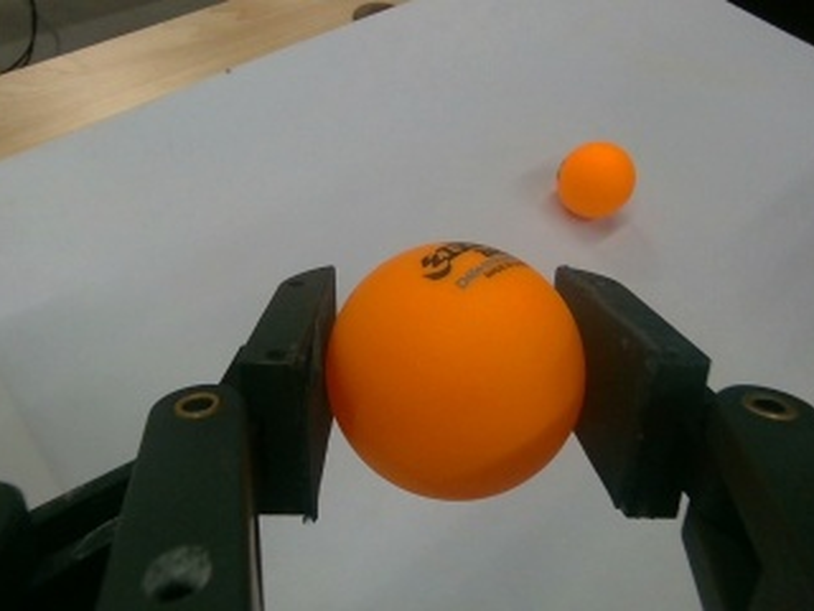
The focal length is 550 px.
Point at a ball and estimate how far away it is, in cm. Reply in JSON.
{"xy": [596, 171], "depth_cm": 28.4}
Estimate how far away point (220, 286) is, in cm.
26.3
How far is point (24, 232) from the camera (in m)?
0.270
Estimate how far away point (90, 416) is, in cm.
22.4
